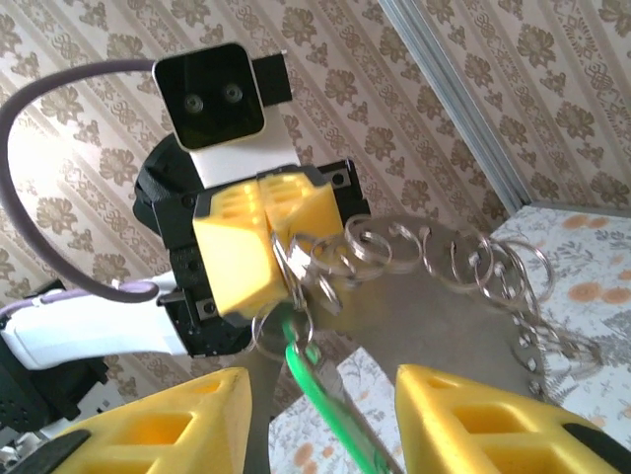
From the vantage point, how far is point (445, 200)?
33.06 inches

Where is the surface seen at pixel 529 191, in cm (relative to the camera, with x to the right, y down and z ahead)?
(45.9, -9.9, 83.0)

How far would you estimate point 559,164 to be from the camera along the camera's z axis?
0.70 m

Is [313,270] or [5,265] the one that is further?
[5,265]

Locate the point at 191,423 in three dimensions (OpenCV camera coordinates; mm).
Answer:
(-22, 32, 66)

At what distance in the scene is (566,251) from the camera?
0.62m

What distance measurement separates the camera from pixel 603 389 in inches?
16.28

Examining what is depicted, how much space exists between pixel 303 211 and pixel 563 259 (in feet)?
2.07

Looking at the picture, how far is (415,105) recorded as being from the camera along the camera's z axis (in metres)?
0.79

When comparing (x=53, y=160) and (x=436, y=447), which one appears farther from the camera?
(x=53, y=160)

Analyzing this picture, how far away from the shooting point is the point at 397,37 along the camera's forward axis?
2.494 feet

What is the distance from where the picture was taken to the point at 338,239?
0.397 ft

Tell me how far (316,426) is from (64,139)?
670 mm

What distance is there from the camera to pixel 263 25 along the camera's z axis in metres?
0.71

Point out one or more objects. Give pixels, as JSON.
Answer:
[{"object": "keyring", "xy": [424, 316]}]

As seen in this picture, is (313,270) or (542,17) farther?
(542,17)

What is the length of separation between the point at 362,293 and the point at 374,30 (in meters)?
0.77

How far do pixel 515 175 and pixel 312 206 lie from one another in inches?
32.68
